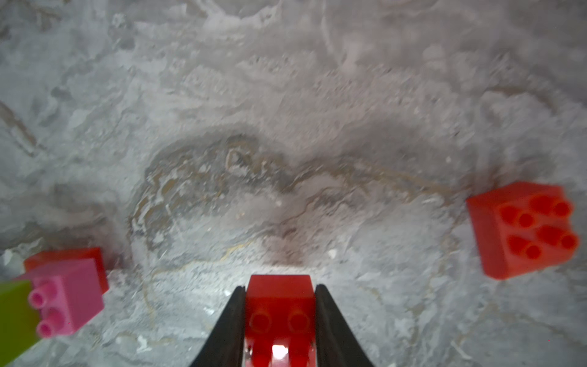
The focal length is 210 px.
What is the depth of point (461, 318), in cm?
13.5
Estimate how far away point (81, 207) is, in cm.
14.4
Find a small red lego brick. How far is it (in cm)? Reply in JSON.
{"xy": [520, 231], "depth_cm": 10.6}
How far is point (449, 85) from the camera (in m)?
0.119
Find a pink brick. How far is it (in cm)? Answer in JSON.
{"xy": [66, 294], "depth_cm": 11.6}
